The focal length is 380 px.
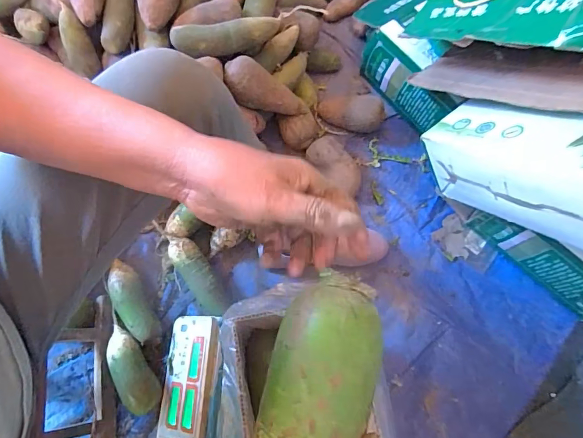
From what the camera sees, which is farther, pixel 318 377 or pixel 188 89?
pixel 188 89

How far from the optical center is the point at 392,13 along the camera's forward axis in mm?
806

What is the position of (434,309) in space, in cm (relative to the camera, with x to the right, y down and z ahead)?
(25.9, 16.7, 72.2)

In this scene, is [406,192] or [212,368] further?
[406,192]

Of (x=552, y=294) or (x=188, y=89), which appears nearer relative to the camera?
(x=188, y=89)

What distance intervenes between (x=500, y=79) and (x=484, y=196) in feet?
0.602

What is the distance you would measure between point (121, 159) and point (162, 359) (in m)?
0.502

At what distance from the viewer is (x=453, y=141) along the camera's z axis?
2.027 feet

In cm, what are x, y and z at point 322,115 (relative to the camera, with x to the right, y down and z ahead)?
(6.1, -21.7, 80.7)

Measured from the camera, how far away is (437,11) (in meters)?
0.657

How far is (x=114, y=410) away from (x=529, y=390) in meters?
0.695

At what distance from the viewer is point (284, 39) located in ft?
2.444

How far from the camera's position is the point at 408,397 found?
26.15 inches

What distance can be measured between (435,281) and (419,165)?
0.241 m

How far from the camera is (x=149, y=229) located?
0.716m

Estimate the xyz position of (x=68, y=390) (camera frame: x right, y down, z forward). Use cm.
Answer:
(-37.7, 29.0, 60.7)

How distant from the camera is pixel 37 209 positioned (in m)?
0.329

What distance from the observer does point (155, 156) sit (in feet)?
0.772

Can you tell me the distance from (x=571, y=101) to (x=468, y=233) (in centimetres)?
32.2

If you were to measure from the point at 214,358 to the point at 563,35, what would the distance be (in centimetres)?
64.1

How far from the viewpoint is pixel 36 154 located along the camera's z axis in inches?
10.71

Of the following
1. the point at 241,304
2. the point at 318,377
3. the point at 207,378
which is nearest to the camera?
the point at 318,377

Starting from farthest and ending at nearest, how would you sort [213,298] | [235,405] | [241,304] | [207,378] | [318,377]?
[213,298] → [207,378] → [241,304] → [235,405] → [318,377]
